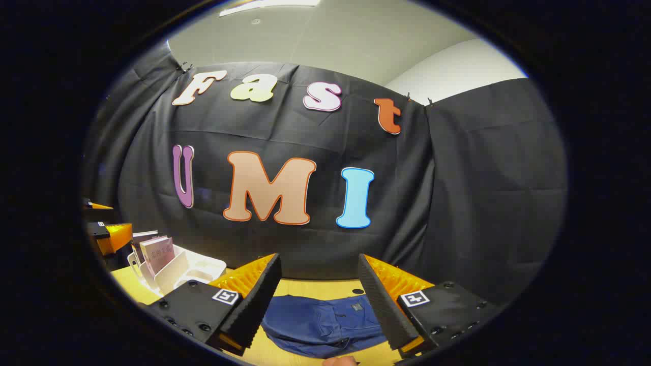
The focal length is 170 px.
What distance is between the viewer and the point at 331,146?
2.400 feet

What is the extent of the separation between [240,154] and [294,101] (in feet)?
1.308

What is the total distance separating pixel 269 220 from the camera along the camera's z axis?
0.629 m

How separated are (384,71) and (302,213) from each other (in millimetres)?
2216

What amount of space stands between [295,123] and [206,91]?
57.4cm

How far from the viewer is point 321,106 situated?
0.745m

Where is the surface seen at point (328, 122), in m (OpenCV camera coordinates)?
(0.015, -0.364, 0.743)

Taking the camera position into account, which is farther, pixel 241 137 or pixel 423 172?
pixel 423 172

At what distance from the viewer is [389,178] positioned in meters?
0.807

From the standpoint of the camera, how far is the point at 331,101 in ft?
2.514

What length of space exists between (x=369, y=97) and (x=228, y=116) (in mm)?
821

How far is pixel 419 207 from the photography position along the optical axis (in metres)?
0.793

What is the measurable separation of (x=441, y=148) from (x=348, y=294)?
1086mm

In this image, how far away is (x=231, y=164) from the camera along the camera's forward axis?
60.0 centimetres

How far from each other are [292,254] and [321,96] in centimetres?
90.0

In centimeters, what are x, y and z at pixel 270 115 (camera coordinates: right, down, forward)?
(-25.9, -38.0, 66.0)

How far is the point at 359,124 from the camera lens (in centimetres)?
79.1

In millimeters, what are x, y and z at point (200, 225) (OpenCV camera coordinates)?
(-574, 200, 560)

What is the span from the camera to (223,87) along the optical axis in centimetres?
57.4

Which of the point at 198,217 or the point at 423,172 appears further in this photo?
the point at 423,172
